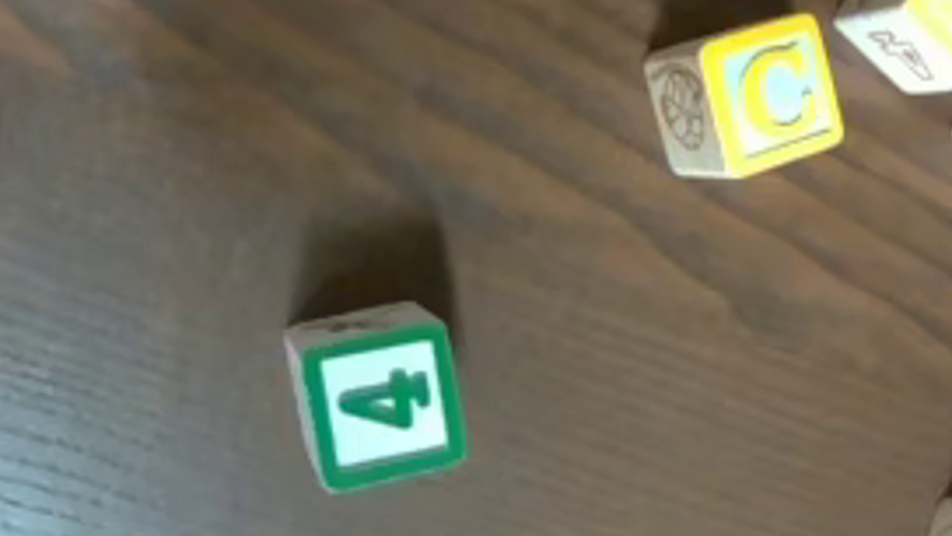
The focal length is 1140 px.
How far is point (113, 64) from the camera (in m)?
0.238
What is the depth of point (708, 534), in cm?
28.5
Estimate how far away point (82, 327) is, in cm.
24.1
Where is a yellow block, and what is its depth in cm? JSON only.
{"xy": [768, 78], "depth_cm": 24.6}
